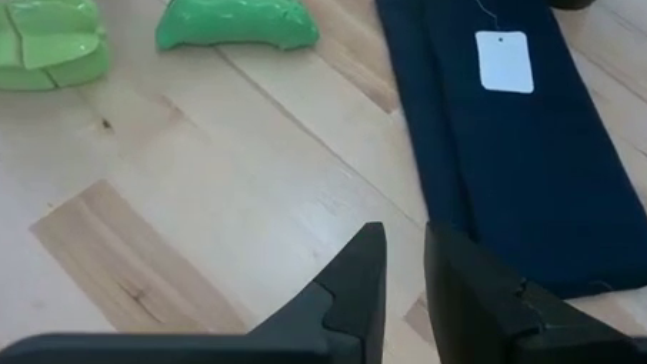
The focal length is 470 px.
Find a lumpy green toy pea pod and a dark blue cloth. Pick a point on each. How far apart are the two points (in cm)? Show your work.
Lumpy green toy pea pod: at (232, 14), depth ≈ 26.4 cm
Dark blue cloth: at (526, 184), depth ≈ 26.5 cm
Gap in the image plane ≈ 19.3 cm
Depth gap = 26.5 - 26.4 = 0.1 cm
Distance = √(gap in the image plane² + depth gap²) = √(19.3² + 0.1²) = 19.3 cm
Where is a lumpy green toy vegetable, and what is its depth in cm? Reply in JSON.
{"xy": [22, 42], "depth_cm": 21.6}
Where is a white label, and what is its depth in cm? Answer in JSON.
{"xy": [507, 77], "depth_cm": 30.4}
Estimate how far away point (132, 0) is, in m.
0.286
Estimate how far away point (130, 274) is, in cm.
20.8
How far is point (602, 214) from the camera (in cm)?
26.0
